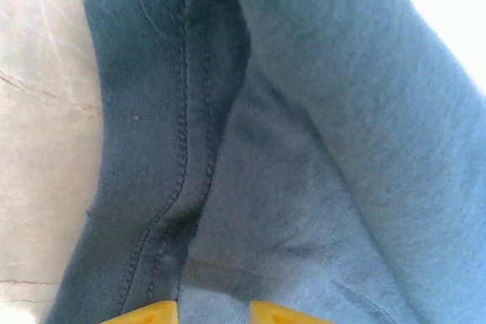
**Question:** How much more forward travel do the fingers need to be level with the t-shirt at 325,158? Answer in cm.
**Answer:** 2.8cm

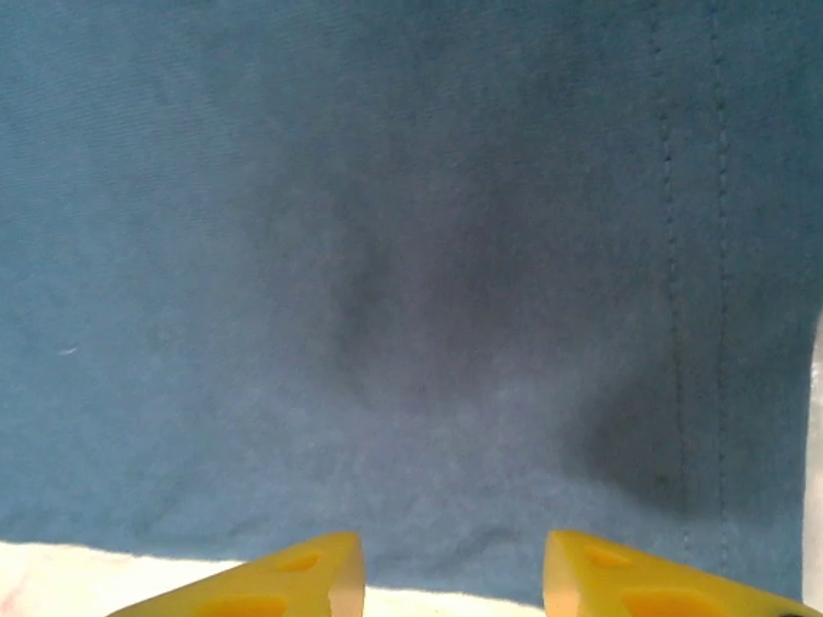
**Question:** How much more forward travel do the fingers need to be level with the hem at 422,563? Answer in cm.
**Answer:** 2.9cm

